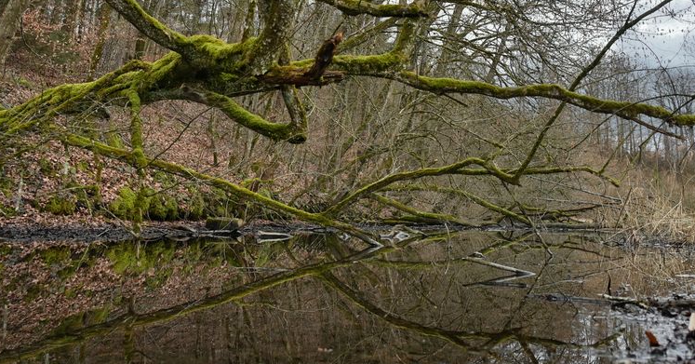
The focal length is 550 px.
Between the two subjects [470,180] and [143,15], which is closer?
[143,15]

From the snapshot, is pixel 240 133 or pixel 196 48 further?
pixel 240 133

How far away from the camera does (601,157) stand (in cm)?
1669

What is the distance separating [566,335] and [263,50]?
358 cm

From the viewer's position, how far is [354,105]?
1224 cm

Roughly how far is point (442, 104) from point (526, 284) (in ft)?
20.9

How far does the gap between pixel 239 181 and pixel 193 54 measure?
5.71 metres

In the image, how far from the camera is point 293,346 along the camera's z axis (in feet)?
10.8

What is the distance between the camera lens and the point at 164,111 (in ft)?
56.4

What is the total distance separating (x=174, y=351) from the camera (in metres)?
3.10

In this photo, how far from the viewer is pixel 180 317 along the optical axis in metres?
3.91

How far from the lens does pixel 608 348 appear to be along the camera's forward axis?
299 cm

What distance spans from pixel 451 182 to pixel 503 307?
8.10 metres

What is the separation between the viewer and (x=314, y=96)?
11982 millimetres

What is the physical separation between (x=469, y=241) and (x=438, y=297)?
617cm

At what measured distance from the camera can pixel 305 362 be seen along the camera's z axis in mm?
2970

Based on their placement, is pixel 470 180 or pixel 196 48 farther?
pixel 470 180

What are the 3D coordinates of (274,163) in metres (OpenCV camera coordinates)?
(-1.48, -0.39, 11.28)

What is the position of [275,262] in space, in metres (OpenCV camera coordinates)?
(-0.88, 1.00, 6.86)

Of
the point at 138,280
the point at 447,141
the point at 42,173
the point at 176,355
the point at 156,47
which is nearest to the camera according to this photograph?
the point at 176,355

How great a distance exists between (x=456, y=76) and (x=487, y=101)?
47.0 inches

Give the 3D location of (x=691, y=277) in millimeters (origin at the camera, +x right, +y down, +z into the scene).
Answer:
(3750, 1042, 5860)

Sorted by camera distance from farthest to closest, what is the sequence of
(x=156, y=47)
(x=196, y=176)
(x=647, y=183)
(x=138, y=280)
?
(x=156, y=47) → (x=647, y=183) → (x=196, y=176) → (x=138, y=280)
